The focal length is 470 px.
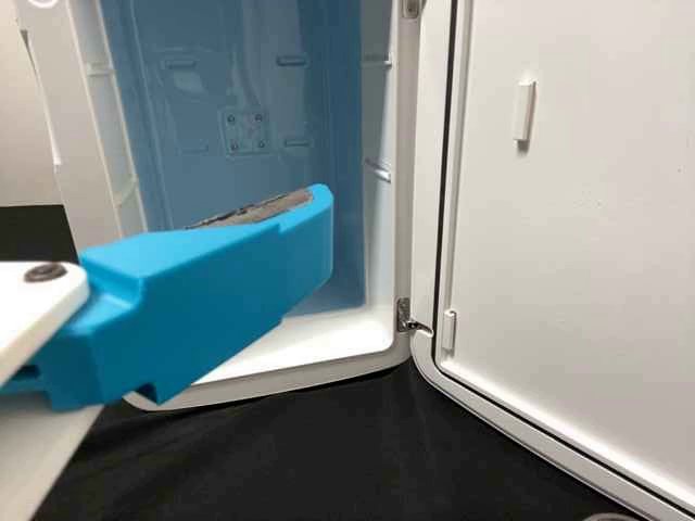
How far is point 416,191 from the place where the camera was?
0.376 meters

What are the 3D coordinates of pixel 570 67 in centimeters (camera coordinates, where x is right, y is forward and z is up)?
(12.7, 26.8, 10.9)

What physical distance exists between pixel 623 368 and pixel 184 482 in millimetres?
308

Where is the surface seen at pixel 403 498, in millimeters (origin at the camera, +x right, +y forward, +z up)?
(41, 328, -163)

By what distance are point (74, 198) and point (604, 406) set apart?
37.9 cm

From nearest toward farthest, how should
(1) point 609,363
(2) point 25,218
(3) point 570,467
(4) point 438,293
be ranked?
1. (1) point 609,363
2. (3) point 570,467
3. (4) point 438,293
4. (2) point 25,218

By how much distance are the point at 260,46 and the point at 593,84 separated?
1.176 ft

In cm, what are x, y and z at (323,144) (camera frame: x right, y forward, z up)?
(-2.4, 55.5, 13.7)

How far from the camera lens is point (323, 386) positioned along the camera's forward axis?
17.14 inches

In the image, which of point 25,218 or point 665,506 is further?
point 25,218

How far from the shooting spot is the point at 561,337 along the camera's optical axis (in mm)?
316

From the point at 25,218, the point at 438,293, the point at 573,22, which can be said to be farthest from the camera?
the point at 25,218

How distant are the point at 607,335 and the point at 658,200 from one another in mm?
88

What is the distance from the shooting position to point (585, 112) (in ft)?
0.877

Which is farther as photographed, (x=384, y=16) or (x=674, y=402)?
(x=384, y=16)

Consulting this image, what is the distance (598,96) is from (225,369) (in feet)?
1.148

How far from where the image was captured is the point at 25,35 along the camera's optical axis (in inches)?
11.40

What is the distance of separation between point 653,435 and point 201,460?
309 millimetres

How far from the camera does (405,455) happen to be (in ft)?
1.182

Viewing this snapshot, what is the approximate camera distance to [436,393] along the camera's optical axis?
0.418 metres

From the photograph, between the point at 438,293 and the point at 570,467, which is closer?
the point at 570,467

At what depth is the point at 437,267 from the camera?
38.0cm

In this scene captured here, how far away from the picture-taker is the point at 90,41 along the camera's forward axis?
325 mm
